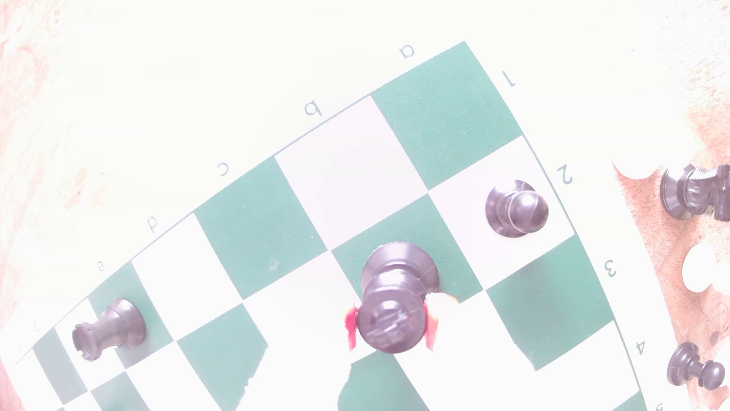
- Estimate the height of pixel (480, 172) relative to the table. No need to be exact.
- Measured up from the table, pixel (480, 172) is at 0.00 meters.
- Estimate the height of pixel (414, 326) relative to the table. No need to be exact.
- Pixel (414, 326) is 0.05 meters above the table.
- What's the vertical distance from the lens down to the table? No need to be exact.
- The lens's height over the table is 0.15 meters.
